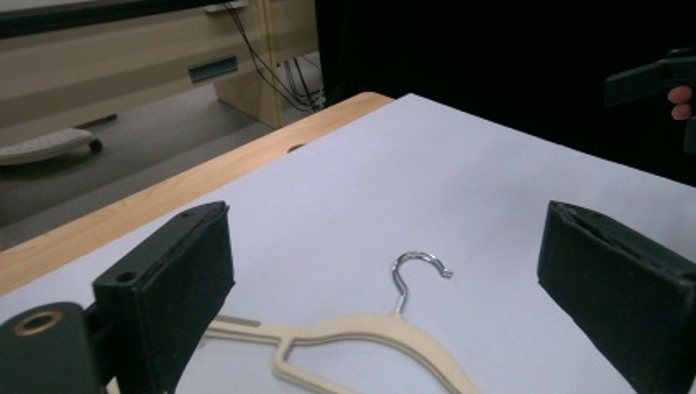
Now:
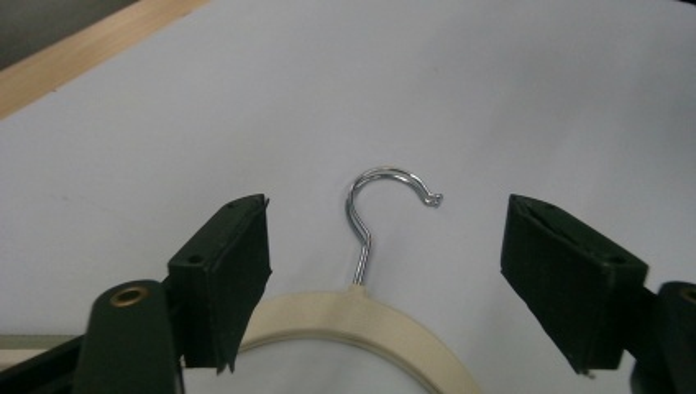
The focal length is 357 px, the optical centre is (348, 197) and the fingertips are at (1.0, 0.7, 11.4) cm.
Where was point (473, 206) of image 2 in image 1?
[474, 280]
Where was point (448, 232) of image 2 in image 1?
[456, 293]
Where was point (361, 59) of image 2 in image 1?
[408, 186]
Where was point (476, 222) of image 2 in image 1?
[475, 289]
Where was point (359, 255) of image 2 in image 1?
[399, 299]
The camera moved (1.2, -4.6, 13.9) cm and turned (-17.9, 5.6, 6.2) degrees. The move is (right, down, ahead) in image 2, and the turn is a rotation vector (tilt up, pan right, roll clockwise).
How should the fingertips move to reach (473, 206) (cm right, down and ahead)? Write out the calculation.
Same point in image 1: (474, 280)
Lens distortion: small
Corrected for the turn = (474, 280) rotated by (17.9, -5.6, -6.2) degrees = (436, 155)
Shift in y = 155 - 206 = -51 px
Pixels from centre = 155 - 197 = -42 px
Depth = (focal length * move down - pixels from centre * move ahead) / shift = (357 * (-4.6) - (-42) * 13.9) / (-51) = (-1642.2 - (-583.8)) / (-51) = -1058.4 / (-51) = 20.8 cm
Right of the camera = (x - centre x) * depth / focal length = (473 - 348) * 20.8 / 357 = 7.3 cm
Down from the camera = (y - centre y) * depth / focal length = (206 - 197) * 20.8 / 357 = 0.5 cm
From the fingertips = (right, down, depth) - fingertips = (7.3, 0.5, 20.8) - (1.0, 0.7, 11.4) = (6.3, -0.2, 9.4) cm
If I closed now, would that point be between the fingertips? no
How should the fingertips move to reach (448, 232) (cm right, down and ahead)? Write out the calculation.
Same point in image 1: (456, 293)
Lens distortion: small
Corrected for the turn = (456, 293) rotated by (17.9, -5.6, -6.2) degrees = (420, 169)
Shift in y = 169 - 232 = -63 px
Pixels from centre = 169 - 197 = -28 px
Depth = (focal length * move down - pixels from centre * move ahead) / shift = (357 * (-4.6) - (-28) * 13.9) / (-63) = (-1642.2 - (-389.2)) / (-63) = -1253 / (-63) = 19.9 cm
Right of the camera = (x - centre x) * depth / focal length = (448 - 348) * 19.9 / 357 = 5.6 cm
Down from the camera = (y - centre y) * depth / focal length = (232 - 197) * 19.9 / 357 = 2.0 cm
From the fingertips = (right, down, depth) - fingertips = (5.6, 2.0, 19.9) - (1.0, 0.7, 11.4) = (4.6, 1.3, 8.5) cm
If I closed now, would that point be between the fingertips? no
